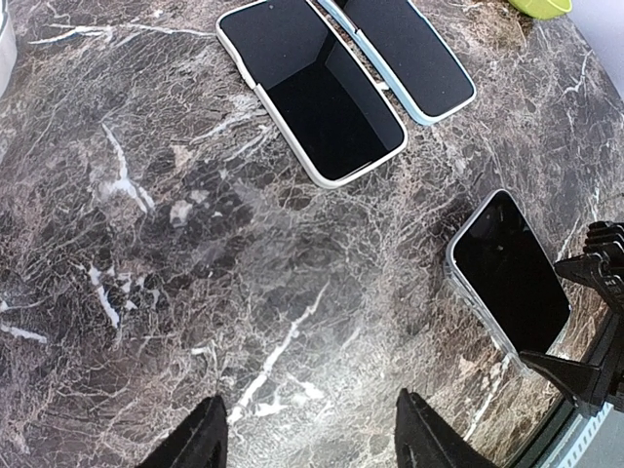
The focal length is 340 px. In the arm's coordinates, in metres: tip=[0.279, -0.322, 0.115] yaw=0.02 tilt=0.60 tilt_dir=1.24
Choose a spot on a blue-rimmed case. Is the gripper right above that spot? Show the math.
Blue-rimmed case: pixel (386, 73)
Where the gripper would land: (271, 351)
Offset right in the picture ≈ 0.082 m
Offset up in the picture ≈ 0.188 m
Picture right, in the arm's axes = (cos(yaw), sin(yaw)) = (cos(0.02), sin(0.02)) = (1.000, 0.020)
Picture up, in the arm's axes = (-sin(yaw), cos(yaw)) = (-0.020, 1.000)
Move = offset right × picture right + offset up × picture up = 0.082 × (1.000, 0.020) + 0.188 × (-0.020, 1.000) = (0.078, 0.190) m
Goal = tip + move = (0.279, -0.322) + (0.078, 0.190) = (0.357, -0.132) m
Length of the move = √(0.078² + 0.190²) = 0.205 m
Lined up (within 0.02 m)? 0.205 ≥ 0.02, so no
